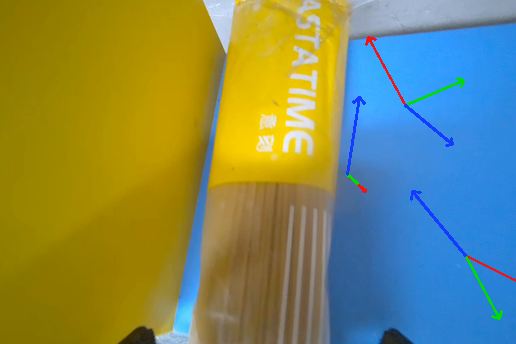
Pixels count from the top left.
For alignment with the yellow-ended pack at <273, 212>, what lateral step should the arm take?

I'd say 0.4 cm right.

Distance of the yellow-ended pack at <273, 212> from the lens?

It's about 11.7 cm away.

